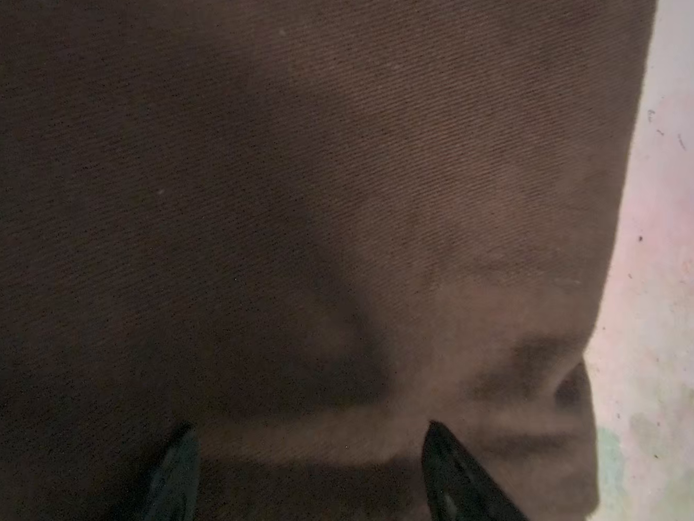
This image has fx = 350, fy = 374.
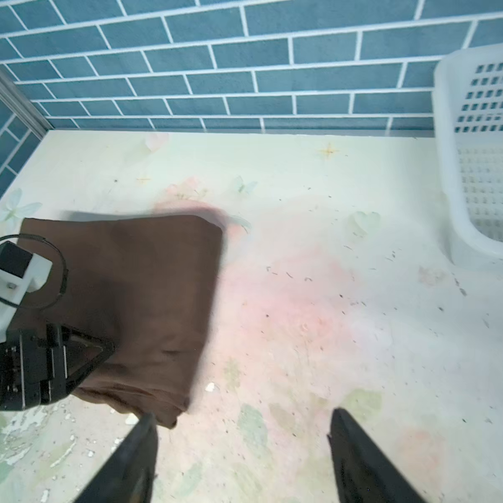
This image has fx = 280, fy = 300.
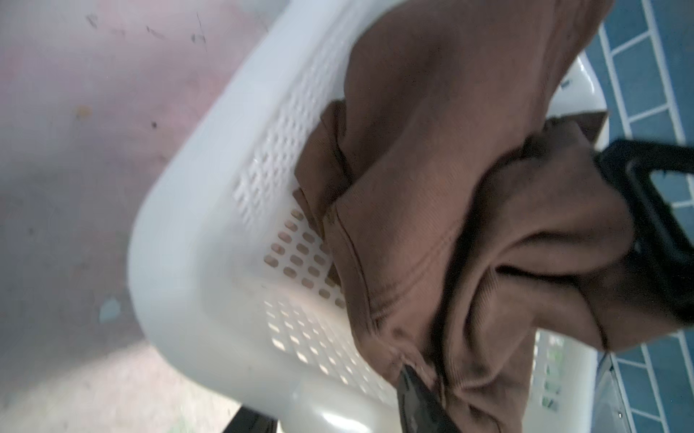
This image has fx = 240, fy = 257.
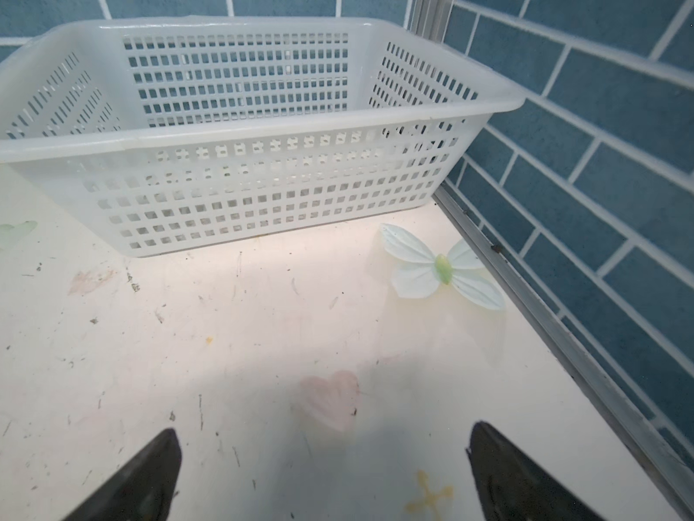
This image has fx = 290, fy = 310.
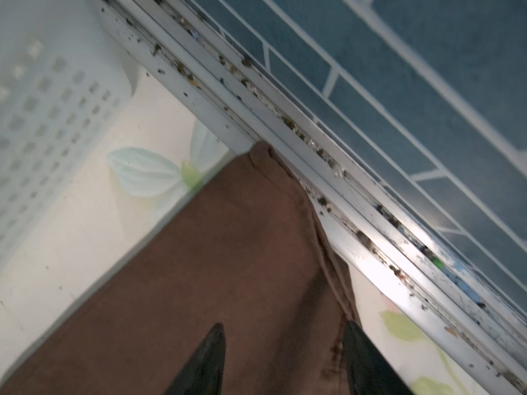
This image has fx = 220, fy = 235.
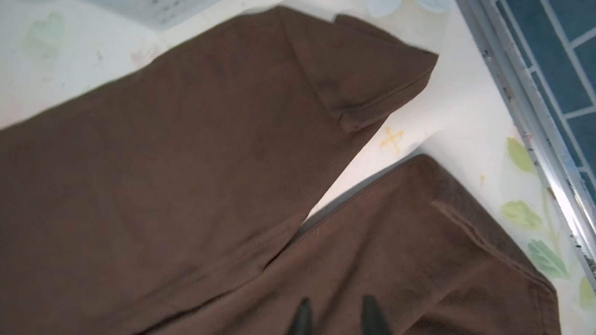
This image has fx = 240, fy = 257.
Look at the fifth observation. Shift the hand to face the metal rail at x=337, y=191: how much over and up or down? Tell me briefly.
5.5 cm to the right and 0.4 cm up.
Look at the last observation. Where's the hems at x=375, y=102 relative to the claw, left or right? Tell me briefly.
Hmm, right.
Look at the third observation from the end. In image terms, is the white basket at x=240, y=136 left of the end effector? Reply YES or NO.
YES
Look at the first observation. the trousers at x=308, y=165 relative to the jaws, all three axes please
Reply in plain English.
0.1 cm to the right, 6.1 cm up and 2.8 cm forward to reach the trousers at x=308, y=165.
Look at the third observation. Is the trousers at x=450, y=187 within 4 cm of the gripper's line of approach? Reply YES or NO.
NO
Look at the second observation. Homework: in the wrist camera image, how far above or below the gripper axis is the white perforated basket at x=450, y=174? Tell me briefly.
3.4 cm up in the tool frame.
